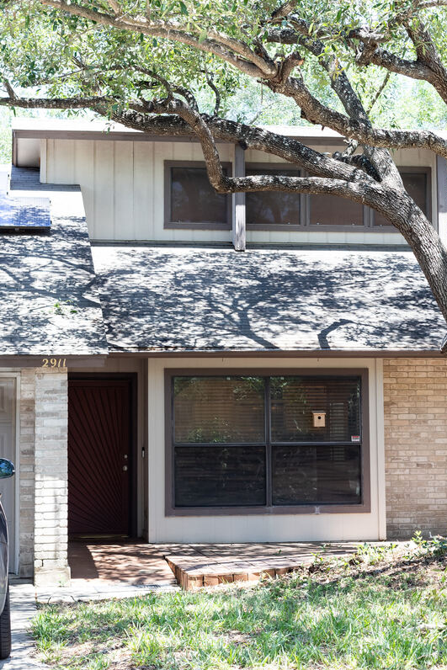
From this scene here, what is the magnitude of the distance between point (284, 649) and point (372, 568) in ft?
11.1

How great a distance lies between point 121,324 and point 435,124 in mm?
21159

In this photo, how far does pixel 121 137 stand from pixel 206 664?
972 cm

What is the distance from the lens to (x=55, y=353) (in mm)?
9694

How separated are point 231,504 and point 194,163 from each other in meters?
5.34

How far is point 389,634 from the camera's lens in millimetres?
6598

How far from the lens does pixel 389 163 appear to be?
10.5m

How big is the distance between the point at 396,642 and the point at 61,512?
15.4ft

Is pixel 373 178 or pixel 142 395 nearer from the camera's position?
pixel 373 178

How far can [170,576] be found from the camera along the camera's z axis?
34.2 ft

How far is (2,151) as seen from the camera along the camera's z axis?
1284 inches

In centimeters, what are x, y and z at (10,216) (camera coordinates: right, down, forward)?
(-293, -163, 1287)

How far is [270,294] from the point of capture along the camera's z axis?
13.2 meters

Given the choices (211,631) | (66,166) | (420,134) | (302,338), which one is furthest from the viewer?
(66,166)

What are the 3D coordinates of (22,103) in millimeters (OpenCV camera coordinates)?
(-2609, -3008, 12101)

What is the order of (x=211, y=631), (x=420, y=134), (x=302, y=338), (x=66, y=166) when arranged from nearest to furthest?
(x=211, y=631), (x=420, y=134), (x=302, y=338), (x=66, y=166)

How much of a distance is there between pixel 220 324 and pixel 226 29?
460 centimetres

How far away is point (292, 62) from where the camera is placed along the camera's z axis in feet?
30.6

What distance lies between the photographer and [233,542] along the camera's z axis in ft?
41.6

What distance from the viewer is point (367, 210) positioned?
1503cm

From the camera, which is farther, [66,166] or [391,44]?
[66,166]

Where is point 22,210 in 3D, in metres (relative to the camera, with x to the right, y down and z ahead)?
(-2.84, -1.77, 13.21)

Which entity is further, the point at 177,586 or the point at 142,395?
the point at 142,395
